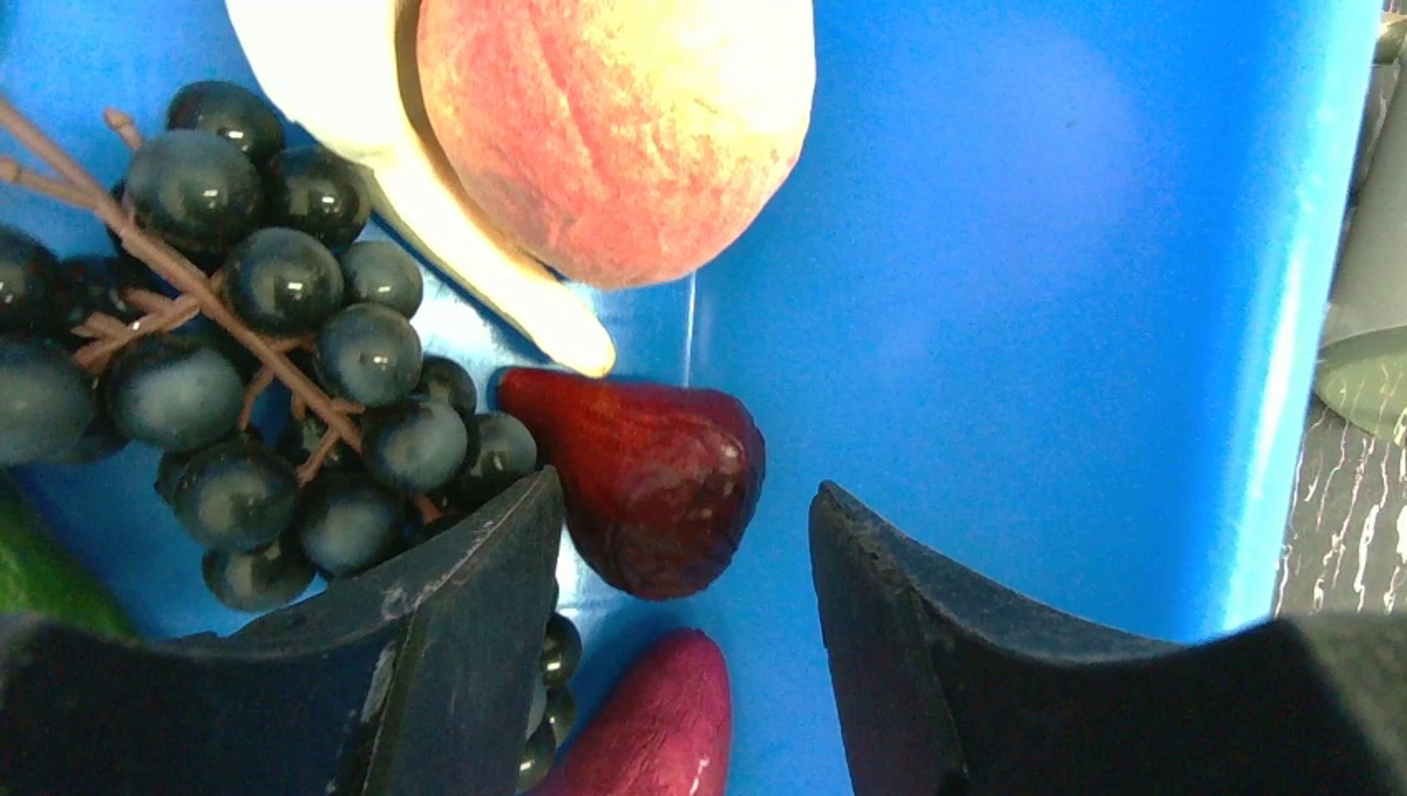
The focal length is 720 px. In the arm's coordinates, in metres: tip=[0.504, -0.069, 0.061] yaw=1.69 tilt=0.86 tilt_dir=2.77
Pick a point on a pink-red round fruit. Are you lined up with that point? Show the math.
Pink-red round fruit: at (616, 115)
Where the gripper would land if lowered straight down: (681, 495)
Gap right in the picture ≈ -0.025 m
Gap up in the picture ≈ 0.066 m
Picture right, in the arm's axes = (cos(yaw), sin(yaw)) = (cos(1.69), sin(1.69)) = (-0.119, 0.993)
Picture up, in the arm's axes = (-sin(yaw), cos(yaw)) = (-0.993, -0.119)
Move = gap right × picture right + gap up × picture up = -0.025 × (-0.119, 0.993) + 0.066 × (-0.993, -0.119) = (-0.063, -0.033) m
Goal = tip + move = (0.504, -0.069) + (-0.063, -0.033) = (0.441, -0.102) m
Distance to move = √((-0.063)² + (-0.033)²) = 0.071 m
Lined up (within 0.02 m)? 0.071 ≥ 0.02, so no
